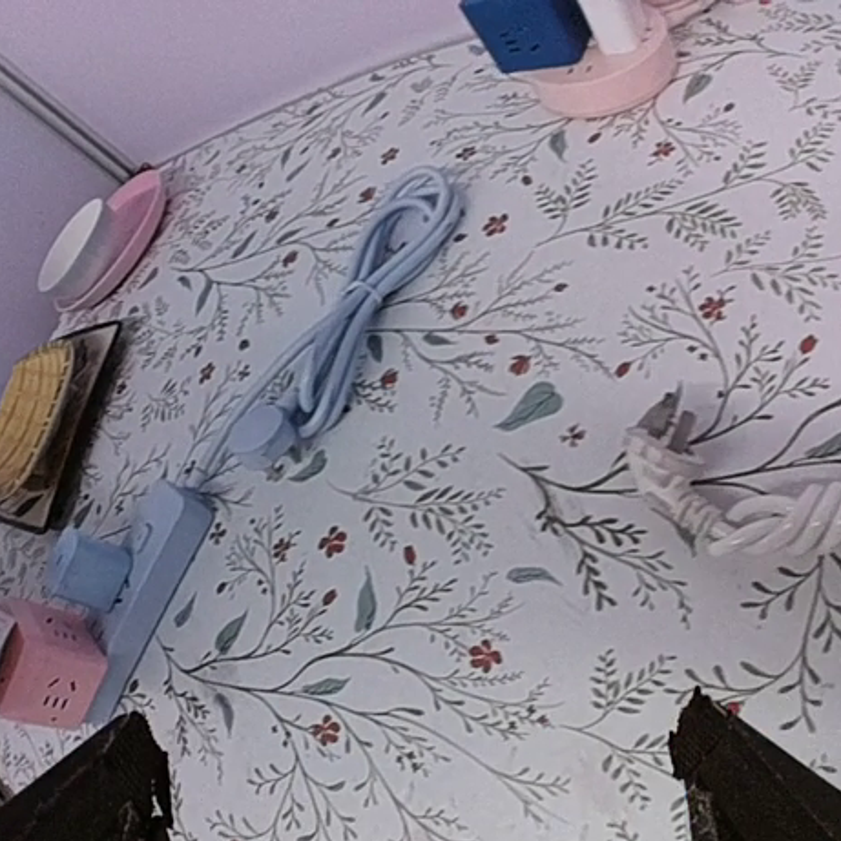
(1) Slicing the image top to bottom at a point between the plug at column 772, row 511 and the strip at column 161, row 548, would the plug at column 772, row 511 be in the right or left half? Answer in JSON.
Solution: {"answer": "right"}
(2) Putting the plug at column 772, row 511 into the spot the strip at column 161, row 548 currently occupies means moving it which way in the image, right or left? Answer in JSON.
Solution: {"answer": "left"}
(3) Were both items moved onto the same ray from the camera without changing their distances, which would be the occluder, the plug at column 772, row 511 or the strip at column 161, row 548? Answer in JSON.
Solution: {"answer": "the plug"}
